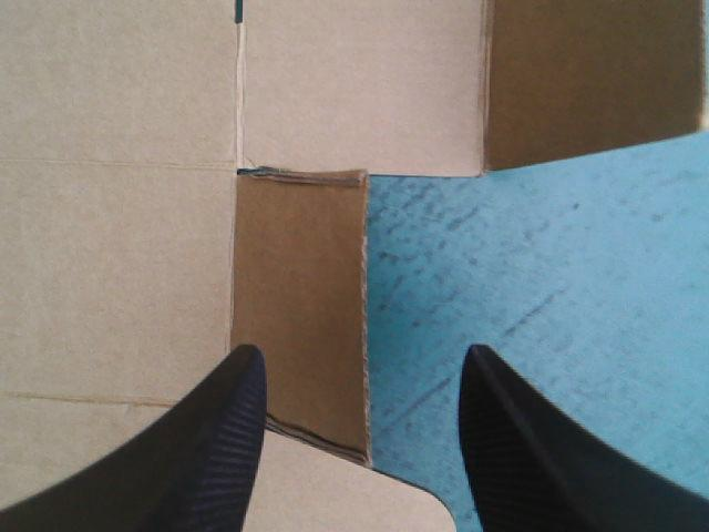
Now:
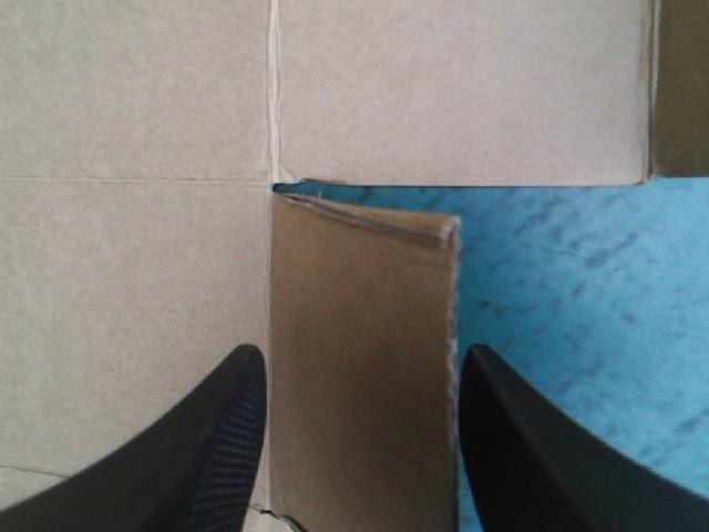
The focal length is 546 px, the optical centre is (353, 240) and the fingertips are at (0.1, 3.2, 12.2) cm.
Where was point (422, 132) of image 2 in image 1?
[344, 137]
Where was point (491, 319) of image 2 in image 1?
[388, 266]
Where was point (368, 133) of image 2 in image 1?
[306, 136]
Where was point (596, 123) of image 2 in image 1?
[453, 136]
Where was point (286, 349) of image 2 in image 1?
[247, 284]
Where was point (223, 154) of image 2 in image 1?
[200, 147]
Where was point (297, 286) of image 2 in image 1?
[258, 235]
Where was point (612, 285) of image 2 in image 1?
[463, 241]
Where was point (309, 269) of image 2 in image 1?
[268, 221]
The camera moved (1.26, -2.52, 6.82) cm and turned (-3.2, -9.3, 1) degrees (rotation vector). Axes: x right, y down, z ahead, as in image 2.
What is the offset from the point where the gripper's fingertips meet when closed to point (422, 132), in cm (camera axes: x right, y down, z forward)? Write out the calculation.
In image 1: (344, 137)
Lens distortion: small
With the camera's turn undone = (344, 137) rotated by (3.2, 9.3, -1) degrees = (432, 103)
Shift in y = 103 - 132 = -29 px
Pixels from centre = 103 - 240 = -137 px
Depth = (focal length * move down - pixels from centre * move ahead) / shift = (546 * (-2.52) - (-137) * 6.82) / (-29) = (-1375.92 - (-934.34)) / (-29) = -441.58 / (-29) = 15.2 cm
Right of the camera = (x - centre x) * depth / focal length = (422 - 353) * 15.2 / 546 = 1.9 cm
Down from the camera = (y - centre y) * depth / focal length = (132 - 240) * 15.2 / 546 = -3.0 cm
From the fingertips = (right, down, depth) - fingertips = (1.9, -3.0, 15.2) - (0.1, 3.2, 12.2) = (1.8, -6.2, 3.0) cm
Between the fingers? no
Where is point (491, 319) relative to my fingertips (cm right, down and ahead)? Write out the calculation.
In image 1: (388, 266)
Lens distortion: small
With the camera's turn undone = (388, 266) rotated by (3.2, 9.3, -1) degrees = (479, 234)
Shift in y = 234 - 319 = -85 px
Pixels from centre = 234 - 240 = -6 px
Depth = (focal length * move down - pixels from centre * move ahead) / shift = (546 * (-2.52) - (-6) * 6.82) / (-85) = (-1375.92 - (-40.92)) / (-85) = -1335 / (-85) = 15.7 cm
Right of the camera = (x - centre x) * depth / focal length = (491 - 353) * 15.7 / 546 = 4.0 cm
Down from the camera = (y - centre y) * depth / focal length = (319 - 240) * 15.7 / 546 = 2.3 cm
From the fingertips = (right, down, depth) - fingertips = (4.0, 2.3, 15.7) - (0.1, 3.2, 12.2) = (3.9, -0.9, 3.5) cm
Between the fingers? no
